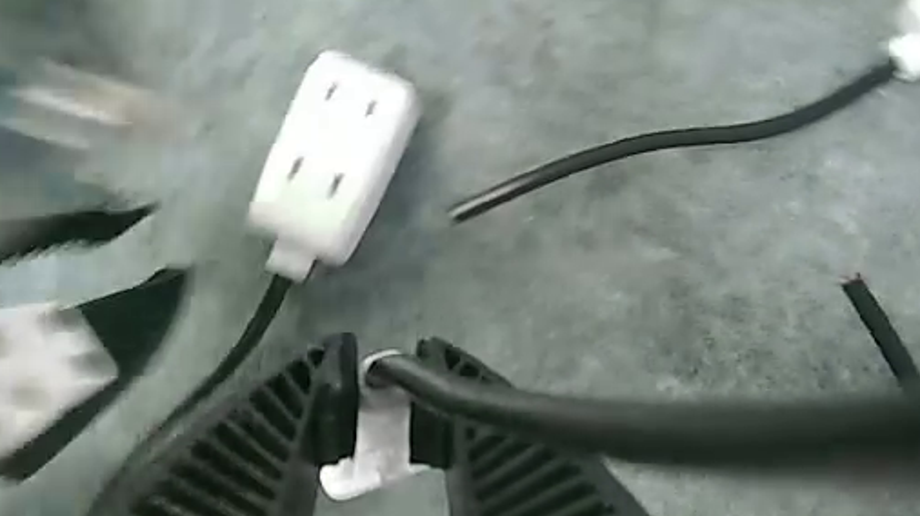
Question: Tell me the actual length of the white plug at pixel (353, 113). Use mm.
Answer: around 66 millimetres

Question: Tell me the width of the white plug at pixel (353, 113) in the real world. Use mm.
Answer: around 35 millimetres

